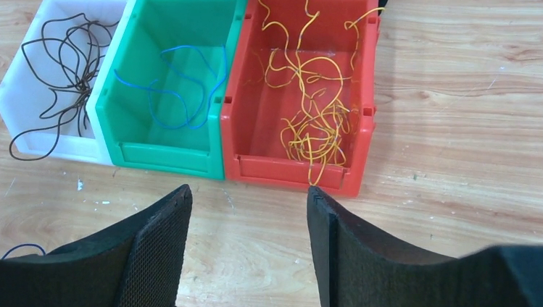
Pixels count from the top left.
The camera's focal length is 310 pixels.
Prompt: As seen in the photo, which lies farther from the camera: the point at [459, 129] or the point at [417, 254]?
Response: the point at [459, 129]

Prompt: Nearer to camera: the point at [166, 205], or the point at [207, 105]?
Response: the point at [166, 205]

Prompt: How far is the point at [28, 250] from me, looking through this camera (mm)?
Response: 327mm

